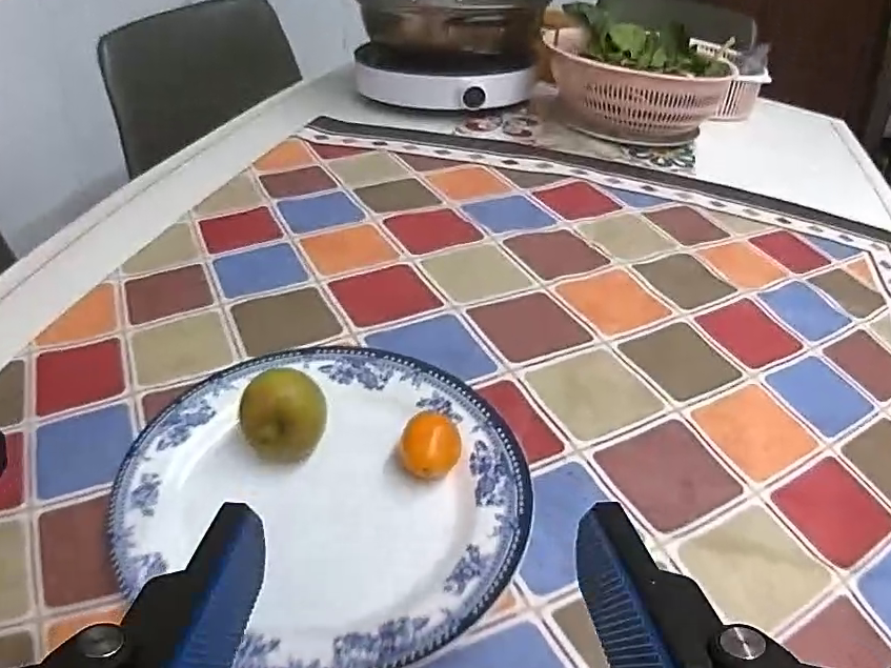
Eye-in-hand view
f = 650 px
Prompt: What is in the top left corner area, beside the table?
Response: A dark chair

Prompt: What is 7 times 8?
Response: 56

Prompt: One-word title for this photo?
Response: Tabletop

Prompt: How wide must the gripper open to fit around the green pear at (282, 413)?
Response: About 0.047 m

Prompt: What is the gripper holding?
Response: Nothing

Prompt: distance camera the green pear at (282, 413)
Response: About 0.327 m

